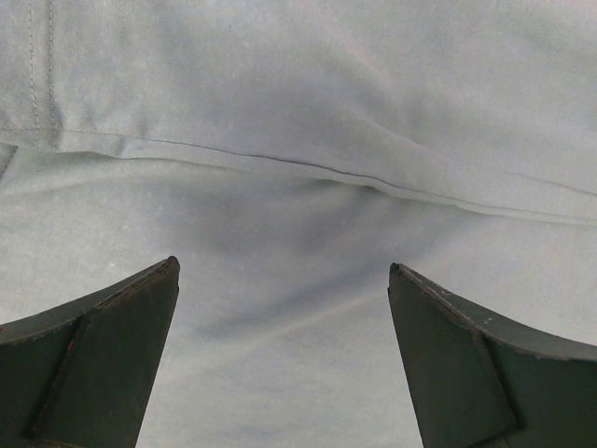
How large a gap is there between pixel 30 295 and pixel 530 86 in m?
0.302

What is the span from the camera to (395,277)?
13.9 centimetres

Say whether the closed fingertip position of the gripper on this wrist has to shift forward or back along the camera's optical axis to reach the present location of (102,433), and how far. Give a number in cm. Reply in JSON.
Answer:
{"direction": "back", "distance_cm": 5.6}

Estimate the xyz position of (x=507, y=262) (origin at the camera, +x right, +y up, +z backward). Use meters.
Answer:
(0.140, -0.024, -0.241)

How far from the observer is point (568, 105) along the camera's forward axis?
8.42 inches

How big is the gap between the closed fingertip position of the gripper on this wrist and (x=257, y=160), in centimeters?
7.1

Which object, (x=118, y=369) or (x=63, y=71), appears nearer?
(x=118, y=369)

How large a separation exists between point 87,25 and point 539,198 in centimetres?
26.8

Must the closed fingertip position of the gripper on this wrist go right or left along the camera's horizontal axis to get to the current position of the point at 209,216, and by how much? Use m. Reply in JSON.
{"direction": "left", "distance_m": 0.042}

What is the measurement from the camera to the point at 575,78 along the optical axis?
20.9cm

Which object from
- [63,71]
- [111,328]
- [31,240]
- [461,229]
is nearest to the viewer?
[111,328]

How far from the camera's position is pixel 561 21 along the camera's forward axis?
0.649 feet

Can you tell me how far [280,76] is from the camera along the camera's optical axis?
7.21 inches

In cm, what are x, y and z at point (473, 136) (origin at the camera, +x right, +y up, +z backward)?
(10.2, 5.2, -21.0)

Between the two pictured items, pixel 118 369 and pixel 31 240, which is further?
pixel 31 240

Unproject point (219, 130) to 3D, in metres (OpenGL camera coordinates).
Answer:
(-0.040, 0.049, -0.186)

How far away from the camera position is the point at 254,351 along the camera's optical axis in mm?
230

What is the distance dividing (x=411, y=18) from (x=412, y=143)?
0.208 ft

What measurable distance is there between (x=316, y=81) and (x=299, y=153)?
0.037 meters

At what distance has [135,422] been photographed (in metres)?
0.112

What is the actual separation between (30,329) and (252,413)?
0.200 metres

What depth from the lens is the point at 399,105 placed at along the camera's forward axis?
0.198 m

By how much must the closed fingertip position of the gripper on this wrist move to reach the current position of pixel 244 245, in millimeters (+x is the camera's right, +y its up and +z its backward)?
(-24, 7, -58)

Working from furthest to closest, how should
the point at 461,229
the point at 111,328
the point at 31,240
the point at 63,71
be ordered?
the point at 461,229
the point at 31,240
the point at 63,71
the point at 111,328

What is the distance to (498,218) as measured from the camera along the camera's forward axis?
0.230m

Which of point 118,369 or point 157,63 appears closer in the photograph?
point 118,369

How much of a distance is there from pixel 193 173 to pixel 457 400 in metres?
0.156
